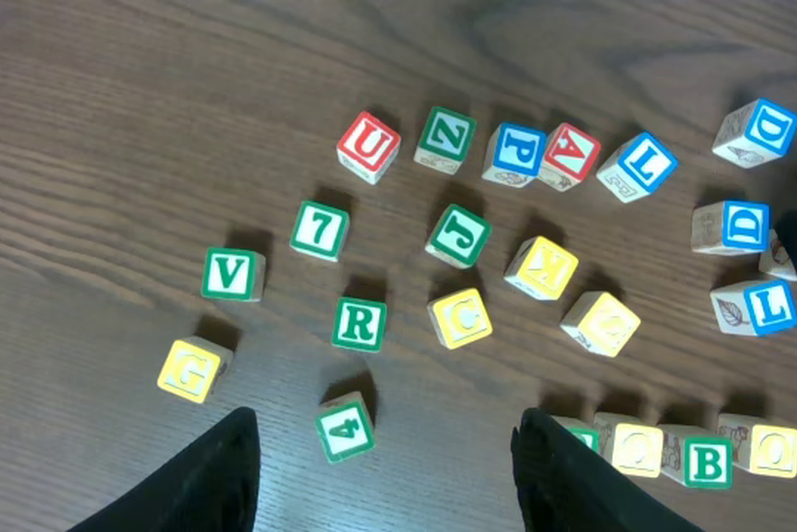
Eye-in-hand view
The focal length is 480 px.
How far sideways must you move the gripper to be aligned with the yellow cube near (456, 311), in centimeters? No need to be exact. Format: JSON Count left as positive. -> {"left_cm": -5}
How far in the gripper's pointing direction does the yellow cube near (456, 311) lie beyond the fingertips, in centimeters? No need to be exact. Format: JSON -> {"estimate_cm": 18}
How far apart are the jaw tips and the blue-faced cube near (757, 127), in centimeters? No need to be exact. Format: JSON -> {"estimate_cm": 35}
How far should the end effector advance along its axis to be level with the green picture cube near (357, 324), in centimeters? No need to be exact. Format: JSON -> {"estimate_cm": 17}
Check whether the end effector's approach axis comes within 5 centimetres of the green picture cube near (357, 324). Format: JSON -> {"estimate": false}
